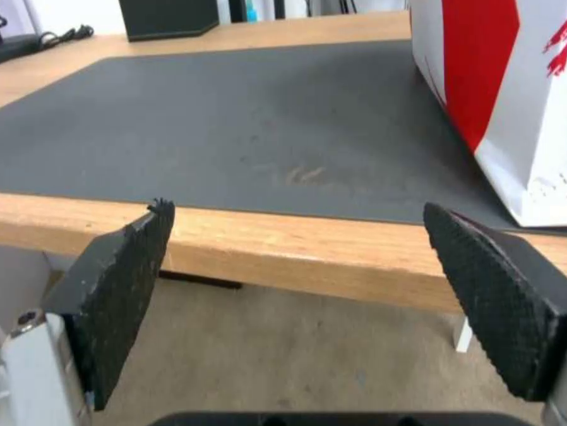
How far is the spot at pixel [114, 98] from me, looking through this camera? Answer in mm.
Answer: 437 mm
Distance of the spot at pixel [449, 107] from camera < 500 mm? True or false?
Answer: True
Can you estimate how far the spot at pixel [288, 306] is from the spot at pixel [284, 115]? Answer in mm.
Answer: 1027 mm
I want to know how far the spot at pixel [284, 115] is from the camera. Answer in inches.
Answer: 13.6 in
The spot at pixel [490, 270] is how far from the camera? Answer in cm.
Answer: 8.8 cm
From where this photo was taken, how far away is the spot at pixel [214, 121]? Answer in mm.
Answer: 356 mm
